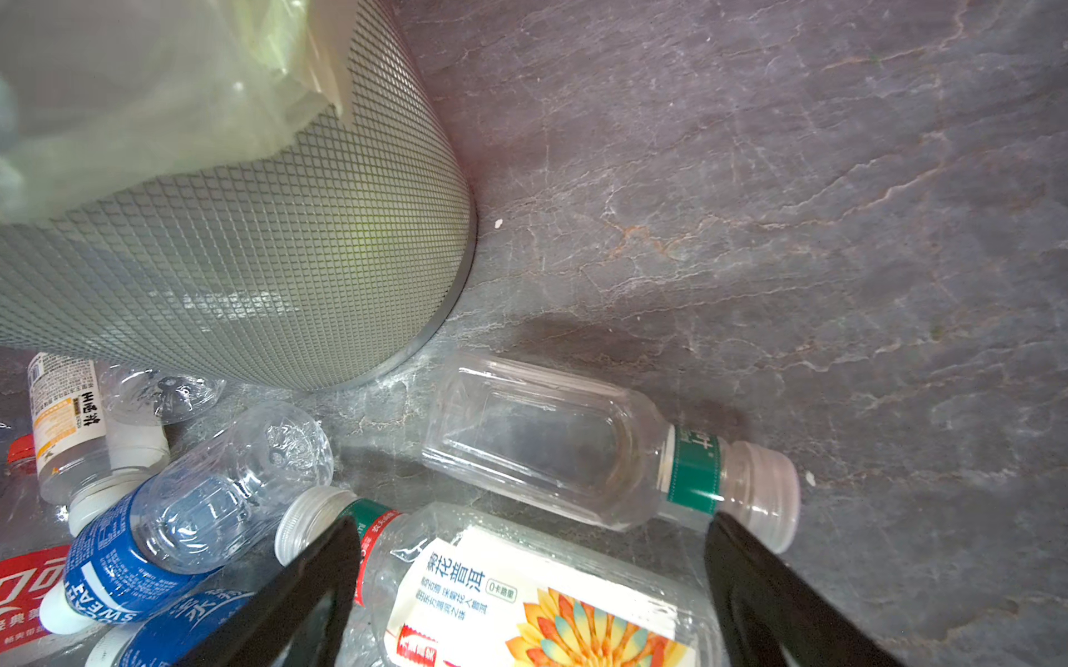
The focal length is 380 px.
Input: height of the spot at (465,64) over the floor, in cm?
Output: 0.0
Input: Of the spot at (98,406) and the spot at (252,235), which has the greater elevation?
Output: spot at (252,235)
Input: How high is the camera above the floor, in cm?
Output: 22.7
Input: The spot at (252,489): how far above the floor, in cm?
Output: 4.9
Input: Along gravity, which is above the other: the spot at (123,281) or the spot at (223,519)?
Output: spot at (123,281)
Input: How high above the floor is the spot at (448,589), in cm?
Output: 6.2
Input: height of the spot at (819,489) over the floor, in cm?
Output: 0.0
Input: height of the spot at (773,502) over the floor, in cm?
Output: 4.5
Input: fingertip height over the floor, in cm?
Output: 12.4
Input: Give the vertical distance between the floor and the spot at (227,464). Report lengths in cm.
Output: 5.8
